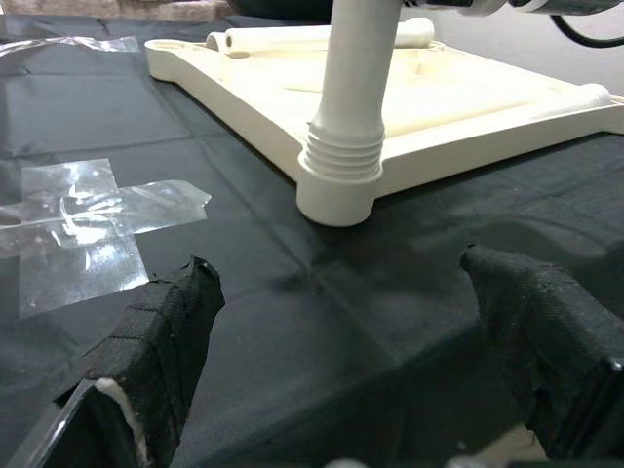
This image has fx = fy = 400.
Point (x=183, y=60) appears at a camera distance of 391 mm.
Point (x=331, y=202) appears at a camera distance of 227 mm.
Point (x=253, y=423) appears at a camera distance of 139 mm.
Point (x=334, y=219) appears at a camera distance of 235 mm.
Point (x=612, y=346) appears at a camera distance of 61 mm.
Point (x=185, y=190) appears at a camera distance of 253 mm.
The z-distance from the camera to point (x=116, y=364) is 60 mm.
